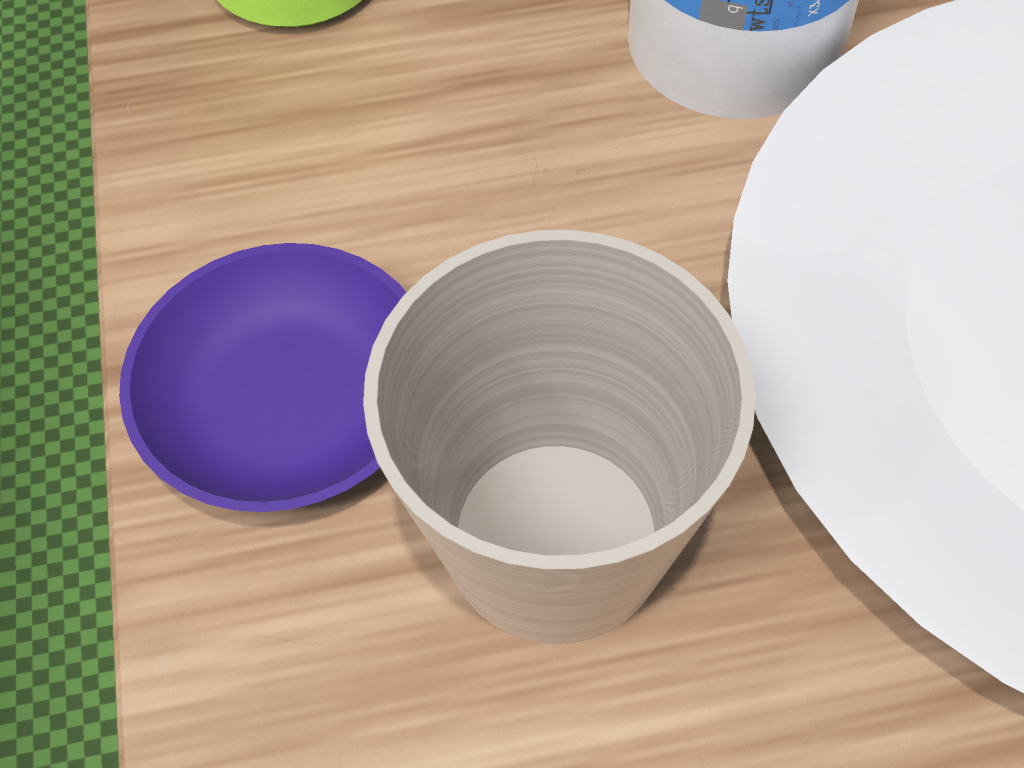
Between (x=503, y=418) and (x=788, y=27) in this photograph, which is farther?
(x=788, y=27)

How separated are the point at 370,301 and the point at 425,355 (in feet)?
0.263

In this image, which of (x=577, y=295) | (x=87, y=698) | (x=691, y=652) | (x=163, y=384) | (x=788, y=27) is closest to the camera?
(x=577, y=295)

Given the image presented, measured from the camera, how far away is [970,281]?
387 mm

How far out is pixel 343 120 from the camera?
1.415 feet

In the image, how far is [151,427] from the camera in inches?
14.06

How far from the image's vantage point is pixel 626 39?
1.468 ft

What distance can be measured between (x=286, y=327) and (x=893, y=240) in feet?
0.623

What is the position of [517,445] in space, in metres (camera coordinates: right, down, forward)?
(0.002, 0.017, 0.358)

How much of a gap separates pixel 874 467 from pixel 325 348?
6.42 inches

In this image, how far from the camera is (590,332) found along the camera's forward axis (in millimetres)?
322

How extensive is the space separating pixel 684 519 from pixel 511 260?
0.259 feet

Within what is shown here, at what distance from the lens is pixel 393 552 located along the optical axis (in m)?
0.351

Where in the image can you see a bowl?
(259, 377)

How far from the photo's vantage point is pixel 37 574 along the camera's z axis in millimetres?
1064

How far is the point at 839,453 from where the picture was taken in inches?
13.55

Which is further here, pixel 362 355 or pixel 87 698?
pixel 87 698

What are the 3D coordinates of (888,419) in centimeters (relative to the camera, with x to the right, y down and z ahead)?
(10.7, 1.0, 35.8)
